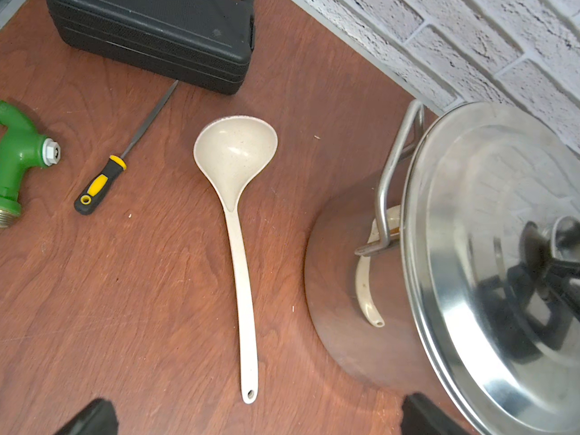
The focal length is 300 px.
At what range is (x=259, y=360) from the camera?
1.030 ft

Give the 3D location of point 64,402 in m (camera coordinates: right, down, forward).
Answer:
(-0.195, 0.150, 0.234)

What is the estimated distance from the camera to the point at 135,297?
0.906 feet

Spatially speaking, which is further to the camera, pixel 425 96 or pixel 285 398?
pixel 425 96

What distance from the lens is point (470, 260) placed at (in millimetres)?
213

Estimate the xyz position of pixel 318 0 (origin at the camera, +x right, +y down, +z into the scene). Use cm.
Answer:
(3.9, -30.4, 47.6)

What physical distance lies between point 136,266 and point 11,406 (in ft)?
0.465

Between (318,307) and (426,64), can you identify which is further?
(426,64)

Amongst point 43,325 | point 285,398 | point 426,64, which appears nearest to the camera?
point 43,325

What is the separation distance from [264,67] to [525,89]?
1.259ft

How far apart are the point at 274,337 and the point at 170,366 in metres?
0.111

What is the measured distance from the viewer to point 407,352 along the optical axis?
232 millimetres

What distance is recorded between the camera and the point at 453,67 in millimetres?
494

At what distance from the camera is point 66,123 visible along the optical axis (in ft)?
0.928

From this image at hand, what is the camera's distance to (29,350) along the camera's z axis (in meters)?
0.232

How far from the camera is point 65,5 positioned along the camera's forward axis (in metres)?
0.254

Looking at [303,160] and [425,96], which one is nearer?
[303,160]

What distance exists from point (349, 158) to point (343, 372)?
25.6 cm

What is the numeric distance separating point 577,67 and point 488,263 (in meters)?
0.391

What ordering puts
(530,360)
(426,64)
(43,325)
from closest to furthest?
(530,360)
(43,325)
(426,64)

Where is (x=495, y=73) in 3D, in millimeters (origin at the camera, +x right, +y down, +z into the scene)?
(294, -193, 481)

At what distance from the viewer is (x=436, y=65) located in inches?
19.62

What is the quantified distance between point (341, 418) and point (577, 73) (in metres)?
0.518
